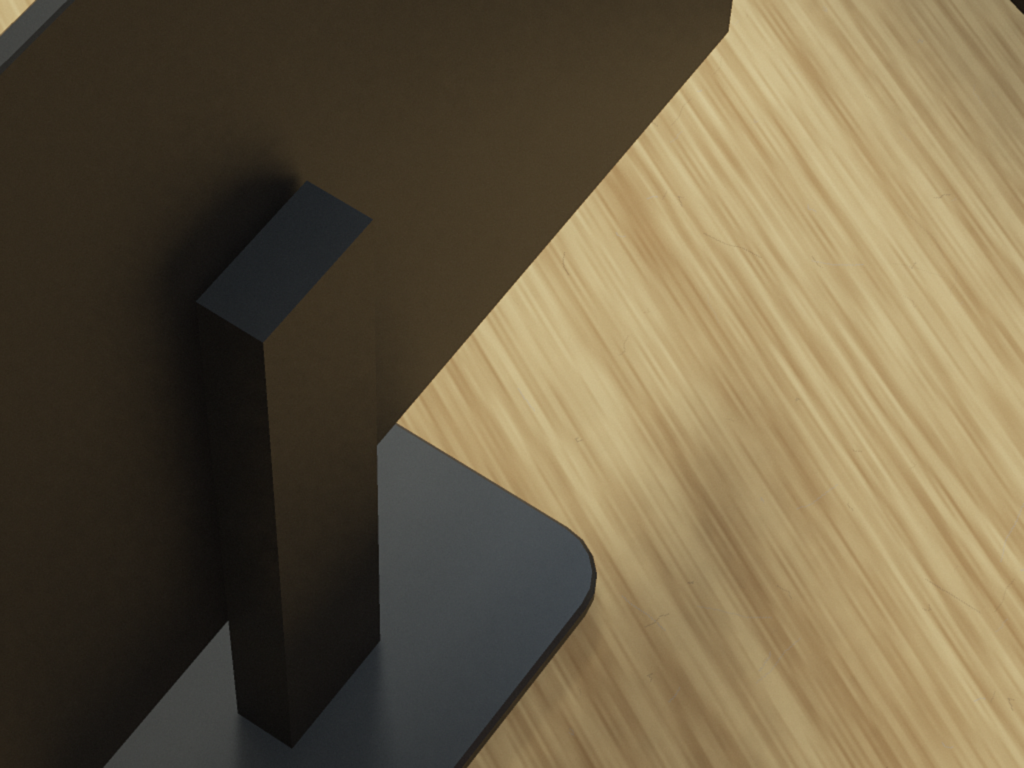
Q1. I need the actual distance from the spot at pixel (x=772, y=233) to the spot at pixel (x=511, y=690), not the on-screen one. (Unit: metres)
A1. 0.243

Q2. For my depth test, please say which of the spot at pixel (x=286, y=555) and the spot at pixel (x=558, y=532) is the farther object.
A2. spot at pixel (x=558, y=532)

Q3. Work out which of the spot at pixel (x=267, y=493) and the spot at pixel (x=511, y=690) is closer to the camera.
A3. spot at pixel (x=267, y=493)

